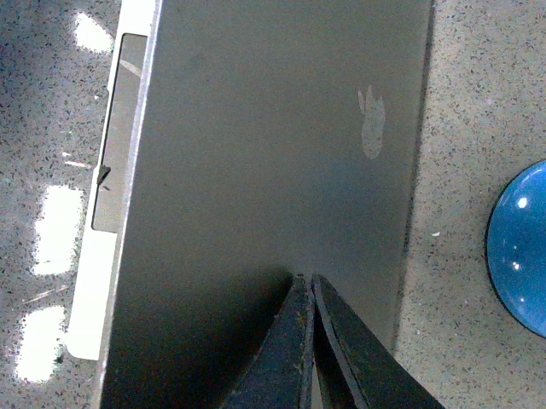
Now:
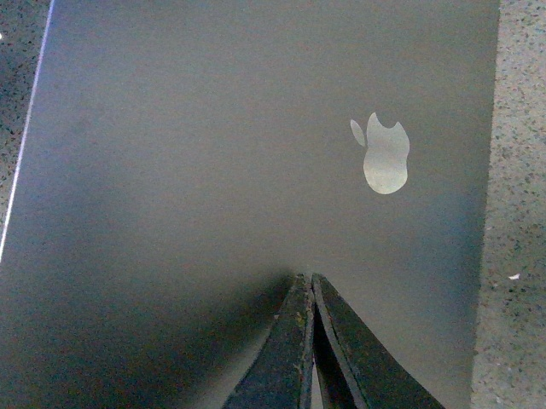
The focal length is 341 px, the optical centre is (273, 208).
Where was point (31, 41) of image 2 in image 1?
[14, 21]
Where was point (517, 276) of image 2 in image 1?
[438, 233]
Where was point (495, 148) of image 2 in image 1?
[425, 127]
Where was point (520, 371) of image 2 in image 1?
[437, 309]
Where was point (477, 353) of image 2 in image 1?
[403, 295]
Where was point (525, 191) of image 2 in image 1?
[448, 163]
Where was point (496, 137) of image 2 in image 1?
[427, 117]
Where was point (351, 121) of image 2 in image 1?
moved
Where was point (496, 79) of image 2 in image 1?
[428, 68]
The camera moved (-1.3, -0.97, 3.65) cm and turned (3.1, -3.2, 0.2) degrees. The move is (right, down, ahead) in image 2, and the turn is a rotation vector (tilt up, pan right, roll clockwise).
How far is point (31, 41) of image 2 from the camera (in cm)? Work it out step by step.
In image 1: (14, 21)
Lens distortion: small
Without the rotation = (14, 21) rotated by (-3.1, 3.2, -0.2) degrees = (49, 52)
Shift in x = 49 - 31 = 18 px
Pixels from centre = 49 - 273 = -224 px
Depth = (focal length * move right - pixels from centre * move ahead) / shift = (341 * (-1.3) - (-224) * 3.65) / 18 = (-443.3 - (-817.6)) / 18 = 374.3 / 18 = 20.8 cm
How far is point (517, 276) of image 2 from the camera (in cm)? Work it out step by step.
In image 1: (438, 233)
Lens distortion: small
Without the rotation = (438, 233) rotated by (-3.1, 3.2, -0.2) degrees = (463, 252)
Shift in x = 463 - 517 = -54 px
Pixels from centre = 463 - 273 = 190 px
Depth = (focal length * move right - pixels from centre * move ahead) / shift = (341 * (-1.3) - 190 * 3.65) / (-54) = (-443.3 - 693.5) / (-54) = -1136.8 / (-54) = 21.1 cm
